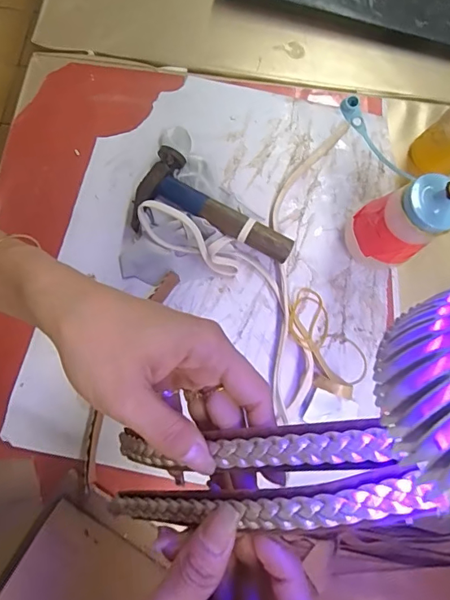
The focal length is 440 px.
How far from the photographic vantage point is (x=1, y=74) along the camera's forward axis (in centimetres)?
112.7

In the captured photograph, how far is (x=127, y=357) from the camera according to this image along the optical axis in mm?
222

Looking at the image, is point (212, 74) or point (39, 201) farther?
point (212, 74)

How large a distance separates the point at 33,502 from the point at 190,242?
24.7 cm

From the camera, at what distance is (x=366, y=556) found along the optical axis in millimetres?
380

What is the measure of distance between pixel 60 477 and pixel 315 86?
0.464 m

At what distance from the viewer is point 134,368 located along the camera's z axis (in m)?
0.222

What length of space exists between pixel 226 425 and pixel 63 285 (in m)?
0.112

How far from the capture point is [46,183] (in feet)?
1.380

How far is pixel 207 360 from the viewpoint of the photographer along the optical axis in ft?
0.754

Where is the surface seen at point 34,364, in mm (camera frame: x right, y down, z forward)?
(-167, 51, 401)

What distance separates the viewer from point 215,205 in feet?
1.347

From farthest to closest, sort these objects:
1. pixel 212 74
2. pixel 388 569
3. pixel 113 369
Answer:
1. pixel 212 74
2. pixel 388 569
3. pixel 113 369

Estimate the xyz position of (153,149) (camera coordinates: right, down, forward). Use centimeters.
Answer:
(-7.4, -15.8, 43.0)

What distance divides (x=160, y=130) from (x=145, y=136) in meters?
0.017

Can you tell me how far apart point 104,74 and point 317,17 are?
10.44 inches

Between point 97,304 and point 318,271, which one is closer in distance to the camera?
point 97,304

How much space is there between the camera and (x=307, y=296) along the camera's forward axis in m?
0.437

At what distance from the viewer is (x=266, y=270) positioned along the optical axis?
1.425 ft

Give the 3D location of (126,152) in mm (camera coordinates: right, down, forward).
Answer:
(-102, -155, 429)

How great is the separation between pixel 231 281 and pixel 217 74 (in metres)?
0.241

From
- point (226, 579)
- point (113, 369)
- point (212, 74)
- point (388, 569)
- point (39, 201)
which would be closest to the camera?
point (113, 369)
